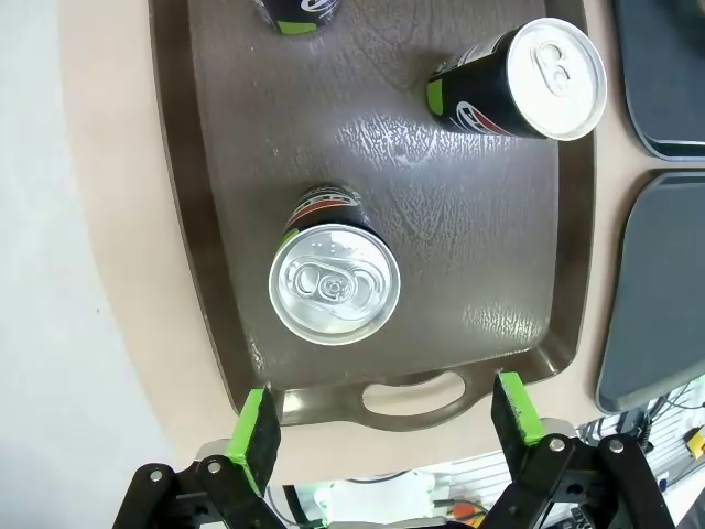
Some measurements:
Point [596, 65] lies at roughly 13.2 cm from the camera.
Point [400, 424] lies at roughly 29.7 cm from the camera.
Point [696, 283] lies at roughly 32.2 cm from the camera.
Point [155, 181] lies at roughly 24.8 cm from the camera.
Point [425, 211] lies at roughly 27.0 cm from the camera.
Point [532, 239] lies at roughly 28.5 cm from the camera.
